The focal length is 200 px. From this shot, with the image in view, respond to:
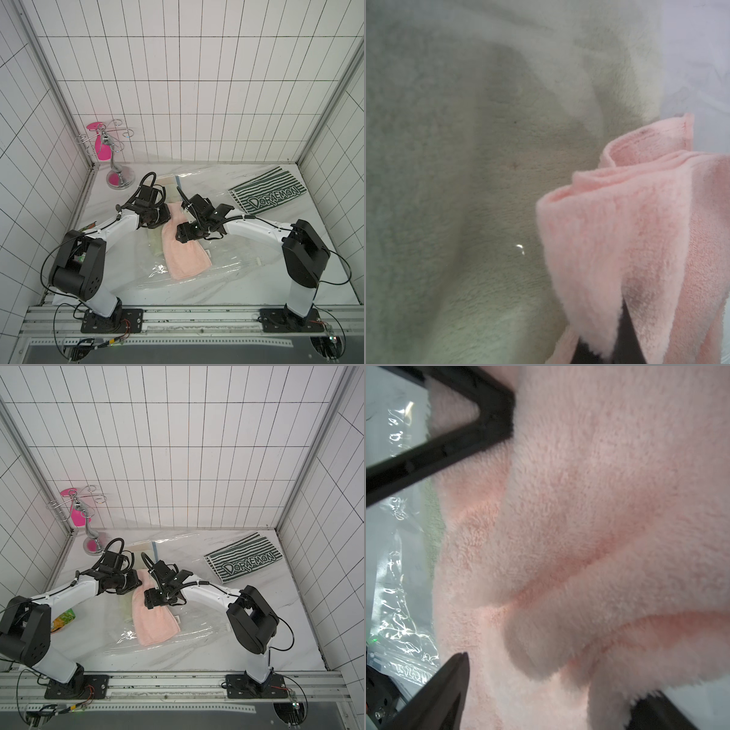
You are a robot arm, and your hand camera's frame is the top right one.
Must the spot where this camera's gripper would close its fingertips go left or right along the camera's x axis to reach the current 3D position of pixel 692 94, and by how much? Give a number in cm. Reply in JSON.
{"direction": "right", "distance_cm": 12.4}

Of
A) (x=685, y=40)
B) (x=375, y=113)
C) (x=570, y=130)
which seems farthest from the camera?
(x=685, y=40)

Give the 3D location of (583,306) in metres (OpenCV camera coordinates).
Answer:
(0.015, 0.048, 0.083)

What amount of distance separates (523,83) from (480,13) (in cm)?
3.6

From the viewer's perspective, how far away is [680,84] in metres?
0.172

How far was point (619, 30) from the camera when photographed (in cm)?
13.6

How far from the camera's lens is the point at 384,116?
111 mm

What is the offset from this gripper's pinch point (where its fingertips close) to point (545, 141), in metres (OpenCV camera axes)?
(-0.023, -0.075, 0.041)

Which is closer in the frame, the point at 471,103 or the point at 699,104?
the point at 471,103

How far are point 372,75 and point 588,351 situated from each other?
0.438ft

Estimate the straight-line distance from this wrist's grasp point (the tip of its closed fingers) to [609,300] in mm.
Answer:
11

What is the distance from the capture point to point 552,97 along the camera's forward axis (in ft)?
0.430

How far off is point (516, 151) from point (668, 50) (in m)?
0.155

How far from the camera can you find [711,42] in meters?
0.183

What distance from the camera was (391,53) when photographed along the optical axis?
11.0cm

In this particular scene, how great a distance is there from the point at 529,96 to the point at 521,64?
0.017 meters

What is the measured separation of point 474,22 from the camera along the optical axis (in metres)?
0.117

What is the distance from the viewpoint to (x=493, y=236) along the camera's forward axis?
13.6 centimetres

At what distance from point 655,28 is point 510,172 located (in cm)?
15.7

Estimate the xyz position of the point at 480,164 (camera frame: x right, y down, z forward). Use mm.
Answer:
(-35, -9, 125)

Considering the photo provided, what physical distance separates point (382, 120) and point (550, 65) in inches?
3.40

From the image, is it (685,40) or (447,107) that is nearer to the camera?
(447,107)

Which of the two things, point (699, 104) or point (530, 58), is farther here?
point (699, 104)

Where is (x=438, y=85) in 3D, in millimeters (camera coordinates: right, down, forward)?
(-51, -44, 116)

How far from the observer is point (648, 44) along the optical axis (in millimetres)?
149

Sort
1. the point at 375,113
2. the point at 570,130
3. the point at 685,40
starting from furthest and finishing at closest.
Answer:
the point at 685,40 > the point at 570,130 > the point at 375,113
